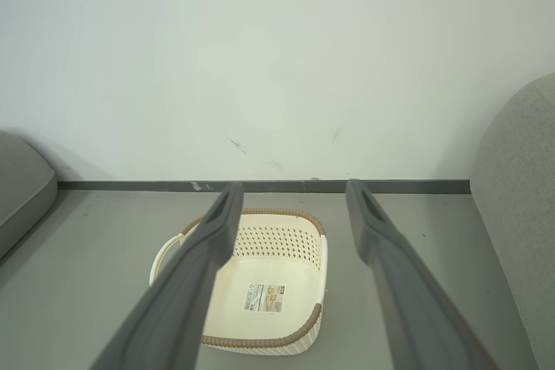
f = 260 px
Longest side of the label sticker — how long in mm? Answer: ~78 millimeters
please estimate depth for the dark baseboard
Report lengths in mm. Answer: ~612 millimeters
